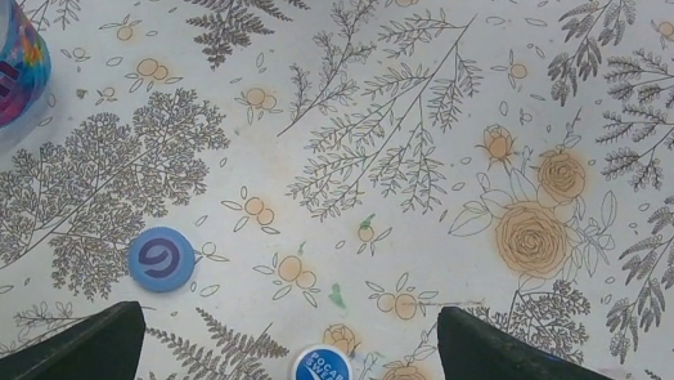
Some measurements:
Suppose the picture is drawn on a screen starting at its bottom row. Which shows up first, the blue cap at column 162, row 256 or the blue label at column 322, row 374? The blue label
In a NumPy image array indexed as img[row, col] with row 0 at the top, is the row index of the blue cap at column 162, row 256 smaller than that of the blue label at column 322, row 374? Yes
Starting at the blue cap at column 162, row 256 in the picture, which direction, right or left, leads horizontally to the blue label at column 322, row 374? Right
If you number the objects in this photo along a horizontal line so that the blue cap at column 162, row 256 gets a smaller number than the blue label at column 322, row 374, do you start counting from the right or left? Left
